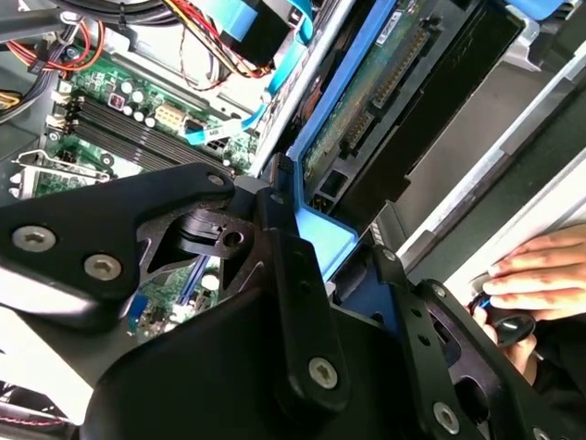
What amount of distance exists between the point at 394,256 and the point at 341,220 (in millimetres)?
25

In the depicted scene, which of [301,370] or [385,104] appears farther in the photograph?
[385,104]

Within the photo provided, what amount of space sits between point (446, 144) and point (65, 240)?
212mm

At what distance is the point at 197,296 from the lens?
0.396m

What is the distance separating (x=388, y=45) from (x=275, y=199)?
65mm

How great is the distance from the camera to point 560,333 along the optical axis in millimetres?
588

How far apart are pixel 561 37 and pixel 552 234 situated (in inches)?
11.81

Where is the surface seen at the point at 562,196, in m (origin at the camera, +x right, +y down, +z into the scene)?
(0.260, -0.022, 0.350)

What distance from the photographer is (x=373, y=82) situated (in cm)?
12.5

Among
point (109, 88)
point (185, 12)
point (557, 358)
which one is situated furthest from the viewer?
point (557, 358)

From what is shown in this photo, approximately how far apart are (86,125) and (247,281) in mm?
261

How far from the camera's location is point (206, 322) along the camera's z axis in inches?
2.79

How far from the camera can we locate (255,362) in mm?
68

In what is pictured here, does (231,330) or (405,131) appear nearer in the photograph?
(231,330)

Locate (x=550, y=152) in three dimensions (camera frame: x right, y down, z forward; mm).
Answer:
(99, -26, 140)

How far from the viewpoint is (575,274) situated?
0.342m

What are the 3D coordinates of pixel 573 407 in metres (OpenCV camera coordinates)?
(0.423, 0.282, 0.550)

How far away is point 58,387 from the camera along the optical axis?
6.3 centimetres

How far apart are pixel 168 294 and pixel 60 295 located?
358mm

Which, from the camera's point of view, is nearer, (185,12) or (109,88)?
(185,12)

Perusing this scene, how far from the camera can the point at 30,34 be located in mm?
211

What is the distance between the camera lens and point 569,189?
1.133 feet

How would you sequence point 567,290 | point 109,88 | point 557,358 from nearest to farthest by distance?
1. point 109,88
2. point 567,290
3. point 557,358
